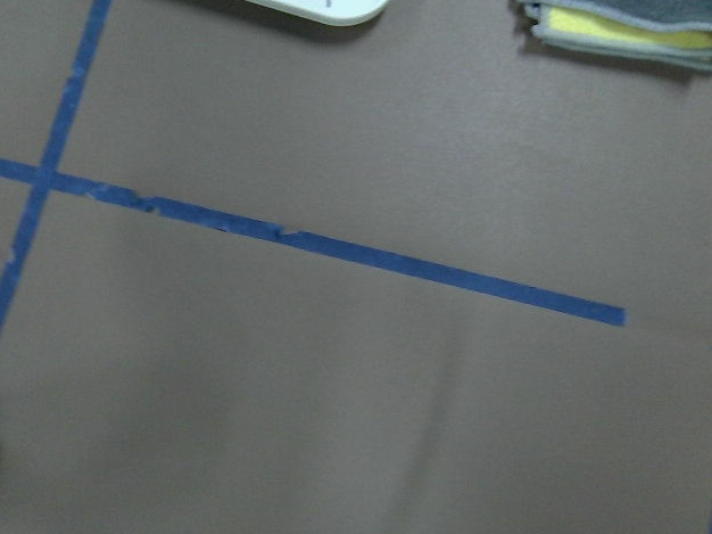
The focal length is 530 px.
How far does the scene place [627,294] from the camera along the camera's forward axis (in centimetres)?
28.8

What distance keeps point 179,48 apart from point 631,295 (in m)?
0.285

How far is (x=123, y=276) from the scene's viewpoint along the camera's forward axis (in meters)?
0.276

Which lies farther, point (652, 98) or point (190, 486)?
point (652, 98)

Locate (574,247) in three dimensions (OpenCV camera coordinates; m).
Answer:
(0.121, -0.011, 0.290)

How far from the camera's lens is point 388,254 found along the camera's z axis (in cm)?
28.4

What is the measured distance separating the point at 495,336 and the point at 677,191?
13.5cm

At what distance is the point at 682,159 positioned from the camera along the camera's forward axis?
0.982 ft

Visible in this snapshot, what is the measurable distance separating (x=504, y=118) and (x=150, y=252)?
8.16 inches

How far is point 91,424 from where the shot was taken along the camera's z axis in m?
0.266

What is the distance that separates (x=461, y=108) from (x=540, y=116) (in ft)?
0.150

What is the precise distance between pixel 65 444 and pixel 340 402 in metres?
0.140

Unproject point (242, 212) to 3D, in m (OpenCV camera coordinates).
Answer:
(-0.061, -0.029, 0.283)

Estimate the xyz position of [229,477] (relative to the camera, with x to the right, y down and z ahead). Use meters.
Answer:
(-0.064, 0.107, 0.266)

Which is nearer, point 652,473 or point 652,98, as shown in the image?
point 652,473

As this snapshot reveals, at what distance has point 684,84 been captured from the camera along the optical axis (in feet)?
1.000

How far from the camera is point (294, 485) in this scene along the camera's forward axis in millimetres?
267

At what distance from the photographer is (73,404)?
26.7 cm

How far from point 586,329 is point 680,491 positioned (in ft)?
0.319

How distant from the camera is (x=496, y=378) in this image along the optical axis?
0.915ft
